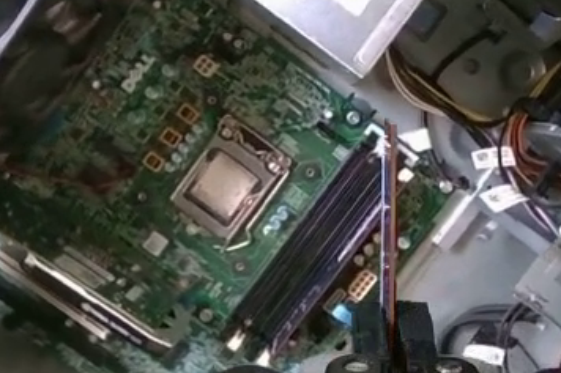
Measured side to side, is the processor socket at pixel (230, 184) larger than 67mm? Answer yes or no.
Answer:
no
Let me check the distance from the green motherboard at pixel (188, 150) to the processor socket at pixel (230, 184). A rough figure will do.
Answer:
~33mm
How far away does the processor socket at pixel (230, 184) sit from the point where this was shot? A rough figure will do.
Answer:
~385mm
